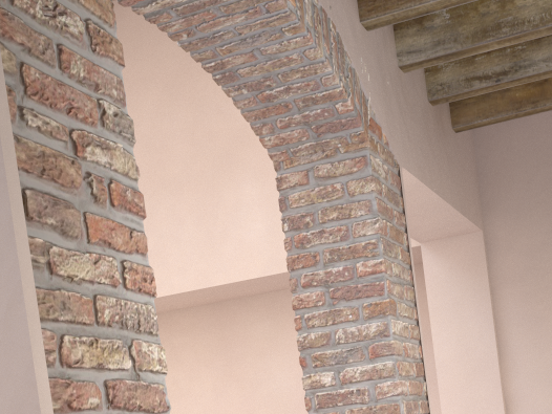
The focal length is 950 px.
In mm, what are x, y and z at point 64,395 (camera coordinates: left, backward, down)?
(367, -1640, 318)

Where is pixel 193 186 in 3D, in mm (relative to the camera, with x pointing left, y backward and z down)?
(551, -6742, -122)

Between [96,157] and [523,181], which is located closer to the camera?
[96,157]

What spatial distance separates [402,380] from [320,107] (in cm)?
104

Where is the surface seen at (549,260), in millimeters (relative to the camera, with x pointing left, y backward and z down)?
(-1622, -5724, 302)

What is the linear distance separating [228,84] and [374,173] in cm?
65

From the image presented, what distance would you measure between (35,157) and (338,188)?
2169 mm

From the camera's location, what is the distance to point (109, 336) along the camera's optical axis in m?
1.83

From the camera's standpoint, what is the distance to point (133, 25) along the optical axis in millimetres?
7109

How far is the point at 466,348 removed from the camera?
18.8ft

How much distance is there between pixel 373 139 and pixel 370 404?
3.32ft

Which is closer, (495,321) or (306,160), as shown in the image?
(306,160)

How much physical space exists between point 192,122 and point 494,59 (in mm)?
2535

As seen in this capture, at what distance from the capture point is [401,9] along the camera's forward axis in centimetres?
392

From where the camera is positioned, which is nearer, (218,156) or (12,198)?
(12,198)

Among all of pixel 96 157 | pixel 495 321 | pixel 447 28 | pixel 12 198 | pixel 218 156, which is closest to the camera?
pixel 12 198

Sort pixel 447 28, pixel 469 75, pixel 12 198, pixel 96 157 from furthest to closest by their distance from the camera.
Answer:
1. pixel 469 75
2. pixel 447 28
3. pixel 96 157
4. pixel 12 198

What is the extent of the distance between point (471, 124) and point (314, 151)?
179 cm

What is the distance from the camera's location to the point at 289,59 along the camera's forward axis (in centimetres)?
347

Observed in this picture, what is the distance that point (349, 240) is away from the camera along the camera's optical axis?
148 inches

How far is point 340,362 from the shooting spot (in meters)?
3.69

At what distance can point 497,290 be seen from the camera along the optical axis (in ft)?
19.1

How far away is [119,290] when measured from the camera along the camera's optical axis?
1907mm
